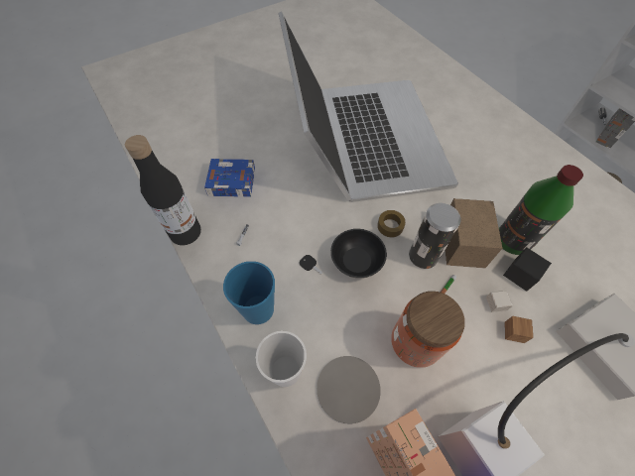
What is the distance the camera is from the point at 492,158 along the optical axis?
32.33 inches

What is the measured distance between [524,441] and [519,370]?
0.542ft

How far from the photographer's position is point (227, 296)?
0.54m

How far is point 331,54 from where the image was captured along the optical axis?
39.85 inches

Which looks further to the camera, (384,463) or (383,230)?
(383,230)

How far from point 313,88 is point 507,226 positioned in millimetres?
462

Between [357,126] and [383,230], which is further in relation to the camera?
[357,126]

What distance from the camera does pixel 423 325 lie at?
0.50 m

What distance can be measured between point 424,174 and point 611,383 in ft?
1.52

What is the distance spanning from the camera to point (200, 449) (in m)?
1.26

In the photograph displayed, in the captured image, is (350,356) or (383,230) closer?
(350,356)

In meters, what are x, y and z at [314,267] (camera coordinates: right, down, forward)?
(-0.006, 0.052, 0.680)

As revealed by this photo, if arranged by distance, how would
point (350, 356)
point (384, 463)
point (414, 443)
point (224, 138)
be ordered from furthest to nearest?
point (224, 138)
point (350, 356)
point (384, 463)
point (414, 443)

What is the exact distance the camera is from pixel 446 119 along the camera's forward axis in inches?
34.78

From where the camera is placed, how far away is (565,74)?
2289 mm

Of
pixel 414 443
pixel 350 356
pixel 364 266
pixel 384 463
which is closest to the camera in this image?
pixel 414 443

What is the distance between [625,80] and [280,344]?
1.65 meters

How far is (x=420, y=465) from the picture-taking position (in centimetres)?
37.3

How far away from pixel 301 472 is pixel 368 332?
0.22 meters

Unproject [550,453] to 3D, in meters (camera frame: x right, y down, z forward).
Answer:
(0.327, 0.303, 0.533)

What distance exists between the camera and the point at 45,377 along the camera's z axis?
1373 millimetres

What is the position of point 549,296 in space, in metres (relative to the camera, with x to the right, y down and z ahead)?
(0.401, 0.100, 0.656)

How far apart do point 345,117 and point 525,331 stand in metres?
0.57
